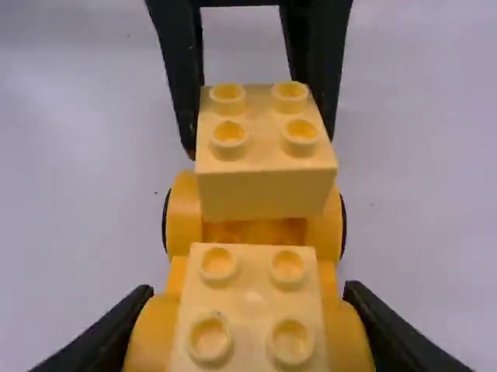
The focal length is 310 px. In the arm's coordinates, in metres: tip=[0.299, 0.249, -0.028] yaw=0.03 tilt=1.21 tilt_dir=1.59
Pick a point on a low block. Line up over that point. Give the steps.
Low block: pixel (248, 298)
Going straight down, the gripper lands at: (251, 301)
Error right in the image ~ 0.000 m
Error up in the image ~ -0.011 m
Image right, in the arm's axes = (cos(yaw), sin(yaw)) = (cos(0.03), sin(0.03)) = (1.000, 0.030)
Image up, in the arm's axes = (-sin(yaw), cos(yaw)) = (-0.030, 1.000)
Move = error right * image right + error up * image up = 0.000 * (1.000, 0.030) + (-0.011) * (-0.030, 1.000) = (0.000, -0.011) m
Goal = tip + move = (0.299, 0.249) + (0.000, -0.011) = (0.299, 0.238) m
Distance to move = sqrt(0.000**2 + (-0.011)**2) = 0.011 m
Lined up before the move (within 0.02 m)? 0.011 < 0.02, so yes
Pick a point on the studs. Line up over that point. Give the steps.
Studs: pixel (230, 136)
Going straight down, the gripper lands at: (251, 301)
Error right in the image ~ -0.005 m
Error up in the image ~ 0.023 m
Image right, in the arm's axes = (cos(yaw), sin(yaw)) = (cos(0.03), sin(0.03)) = (1.000, 0.030)
Image up, in the arm's axes = (-sin(yaw), cos(yaw)) = (-0.030, 1.000)
Move = error right * image right + error up * image up = -0.005 * (1.000, 0.030) + 0.023 * (-0.030, 1.000) = (-0.006, 0.023) m
Goal = tip + move = (0.299, 0.249) + (-0.006, 0.023) = (0.293, 0.272) m
Distance to move = sqrt((-0.006)**2 + 0.023**2) = 0.024 m
Lined up before the move (within 0.02 m)? 0.024 >= 0.02, so no
